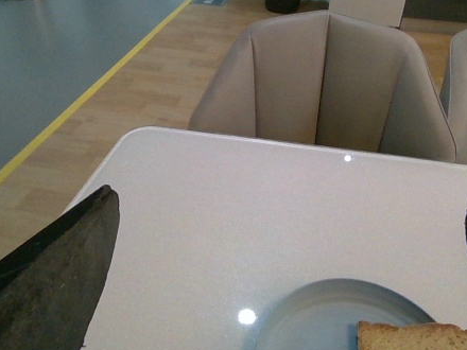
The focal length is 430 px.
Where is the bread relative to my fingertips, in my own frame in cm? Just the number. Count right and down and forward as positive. (15.8, 31.1, 15.5)
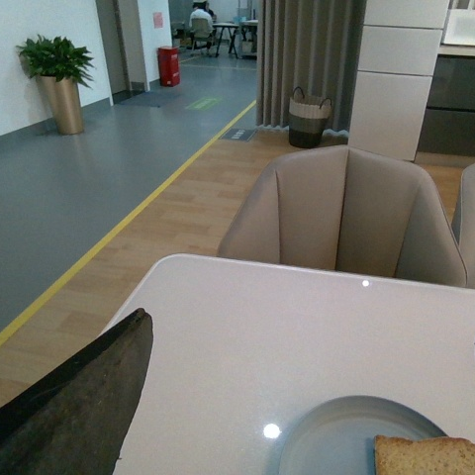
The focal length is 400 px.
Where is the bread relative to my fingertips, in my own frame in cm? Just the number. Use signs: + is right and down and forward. (15.9, 31.2, 15.5)
